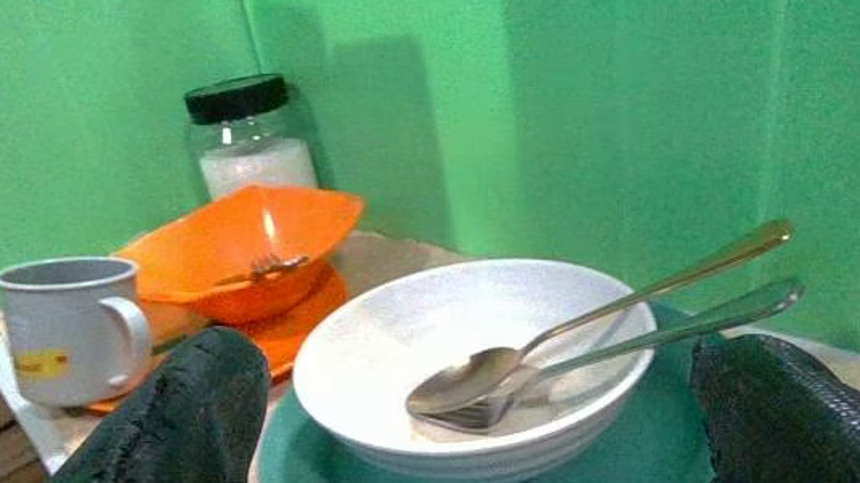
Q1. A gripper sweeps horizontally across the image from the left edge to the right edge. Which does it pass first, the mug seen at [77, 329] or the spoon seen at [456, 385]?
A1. The mug

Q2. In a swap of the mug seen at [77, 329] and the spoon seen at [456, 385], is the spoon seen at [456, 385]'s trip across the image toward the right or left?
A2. Left

